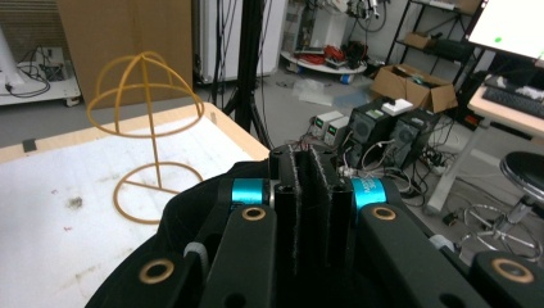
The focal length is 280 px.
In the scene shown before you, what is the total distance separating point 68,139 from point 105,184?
0.191 meters

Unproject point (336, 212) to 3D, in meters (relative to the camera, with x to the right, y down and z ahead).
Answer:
(0.018, 0.017, 0.079)

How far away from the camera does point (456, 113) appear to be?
8.245 feet

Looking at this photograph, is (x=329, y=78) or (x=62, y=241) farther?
(x=329, y=78)

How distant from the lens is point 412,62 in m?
3.052

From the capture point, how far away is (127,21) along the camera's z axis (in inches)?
66.92

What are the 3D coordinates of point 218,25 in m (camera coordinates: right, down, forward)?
(-0.247, -0.595, 1.286)

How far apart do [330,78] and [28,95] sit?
2.534 meters

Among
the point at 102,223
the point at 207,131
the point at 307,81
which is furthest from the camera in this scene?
the point at 307,81

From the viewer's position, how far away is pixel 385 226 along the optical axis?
64 mm

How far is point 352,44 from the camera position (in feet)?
10.507

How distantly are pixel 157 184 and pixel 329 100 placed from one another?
2.218m

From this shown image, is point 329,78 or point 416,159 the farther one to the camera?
point 329,78

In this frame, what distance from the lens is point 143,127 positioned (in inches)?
27.05

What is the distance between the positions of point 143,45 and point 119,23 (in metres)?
0.180

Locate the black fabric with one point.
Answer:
(193, 212)

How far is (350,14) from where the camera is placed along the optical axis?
2686 mm

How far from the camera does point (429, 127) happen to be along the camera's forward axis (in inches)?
64.55
